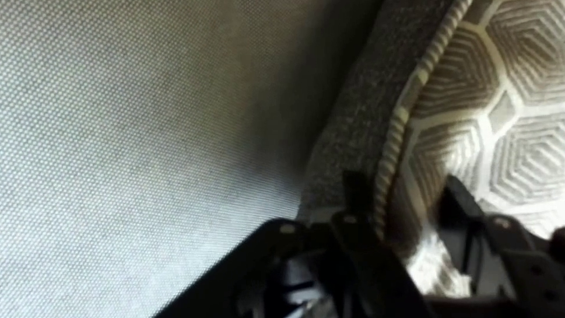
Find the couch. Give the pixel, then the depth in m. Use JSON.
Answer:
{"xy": [66, 158], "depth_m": 0.156}

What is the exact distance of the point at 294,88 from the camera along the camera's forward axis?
0.729 feet

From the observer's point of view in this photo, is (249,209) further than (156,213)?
Yes

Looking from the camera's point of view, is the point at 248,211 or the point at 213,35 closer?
the point at 213,35

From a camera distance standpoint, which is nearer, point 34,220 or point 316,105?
point 34,220

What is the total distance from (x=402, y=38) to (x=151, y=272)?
143 millimetres

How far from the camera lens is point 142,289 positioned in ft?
0.618

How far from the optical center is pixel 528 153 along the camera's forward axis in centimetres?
16.3

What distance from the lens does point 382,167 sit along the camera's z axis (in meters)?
0.145

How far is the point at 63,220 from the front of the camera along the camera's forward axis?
0.524 ft

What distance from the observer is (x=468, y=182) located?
155 mm

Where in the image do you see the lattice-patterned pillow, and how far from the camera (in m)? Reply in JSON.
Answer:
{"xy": [539, 145], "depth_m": 0.164}

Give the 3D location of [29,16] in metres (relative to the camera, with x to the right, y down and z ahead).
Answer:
(-0.078, -0.044, 0.140)

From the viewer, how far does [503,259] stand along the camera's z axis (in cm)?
9.8

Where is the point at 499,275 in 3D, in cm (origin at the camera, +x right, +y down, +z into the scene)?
(5.3, 2.8, 10.0)

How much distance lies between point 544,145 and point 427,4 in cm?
7.3

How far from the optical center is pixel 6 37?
0.137 metres

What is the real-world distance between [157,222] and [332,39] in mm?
130

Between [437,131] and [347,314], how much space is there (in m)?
0.074
